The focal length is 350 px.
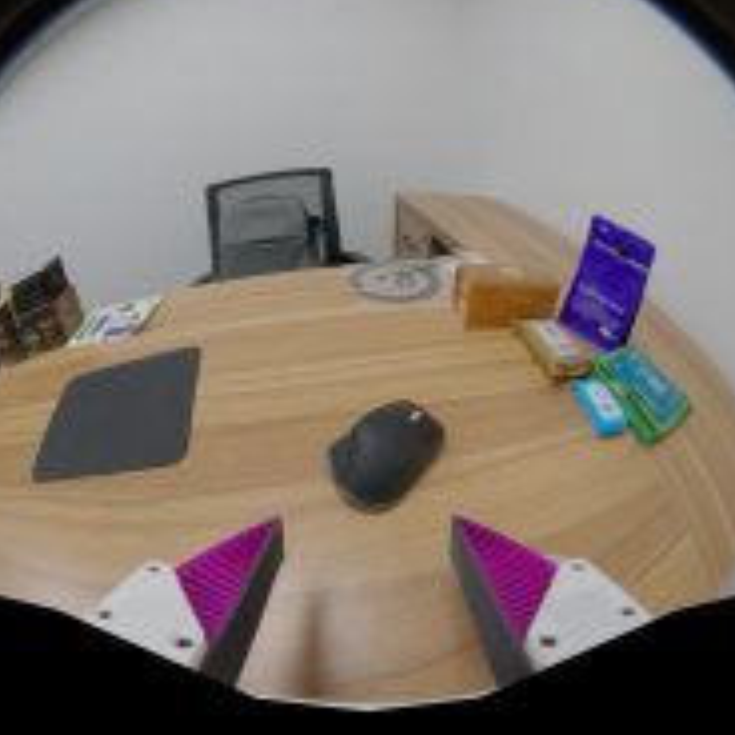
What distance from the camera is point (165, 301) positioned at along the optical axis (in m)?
0.59

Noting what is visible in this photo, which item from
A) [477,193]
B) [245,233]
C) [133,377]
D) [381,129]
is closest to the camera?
[133,377]

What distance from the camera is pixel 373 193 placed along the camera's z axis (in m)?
1.58

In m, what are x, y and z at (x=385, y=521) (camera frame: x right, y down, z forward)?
(0.015, 0.126, 0.268)

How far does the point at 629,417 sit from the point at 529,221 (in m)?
0.98

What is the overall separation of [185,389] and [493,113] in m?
1.62

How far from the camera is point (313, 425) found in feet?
1.15

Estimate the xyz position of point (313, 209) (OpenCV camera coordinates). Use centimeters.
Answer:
(-17.4, -51.7, 105.1)

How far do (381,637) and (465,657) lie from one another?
6.4 centimetres

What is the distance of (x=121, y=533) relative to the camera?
0.777 ft

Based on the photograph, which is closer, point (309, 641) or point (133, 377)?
point (309, 641)

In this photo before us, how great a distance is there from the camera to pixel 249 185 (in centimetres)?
99.0

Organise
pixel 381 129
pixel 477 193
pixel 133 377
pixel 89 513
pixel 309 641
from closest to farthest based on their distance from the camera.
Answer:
pixel 309 641, pixel 89 513, pixel 133 377, pixel 381 129, pixel 477 193

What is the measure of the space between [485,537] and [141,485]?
0.32 m

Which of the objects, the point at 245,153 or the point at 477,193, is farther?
the point at 477,193

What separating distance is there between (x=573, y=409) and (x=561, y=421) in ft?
0.11

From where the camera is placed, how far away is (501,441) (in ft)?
1.09

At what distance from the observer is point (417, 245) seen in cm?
112.7

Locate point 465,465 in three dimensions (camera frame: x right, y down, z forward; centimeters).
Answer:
(9.2, 9.1, 31.1)

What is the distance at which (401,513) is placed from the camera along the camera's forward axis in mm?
274

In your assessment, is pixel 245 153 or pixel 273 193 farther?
pixel 245 153

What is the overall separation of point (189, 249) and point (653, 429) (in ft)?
6.24

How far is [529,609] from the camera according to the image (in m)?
0.08
